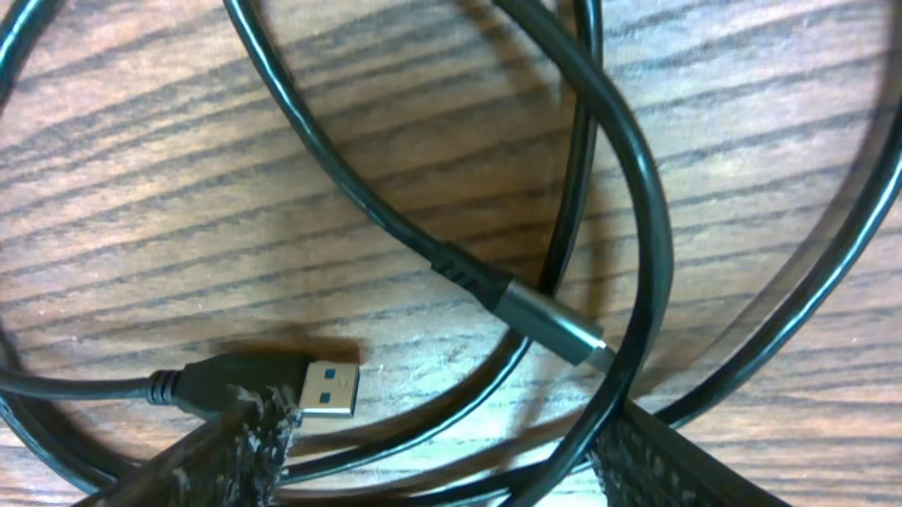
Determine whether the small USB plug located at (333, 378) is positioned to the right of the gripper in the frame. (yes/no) No
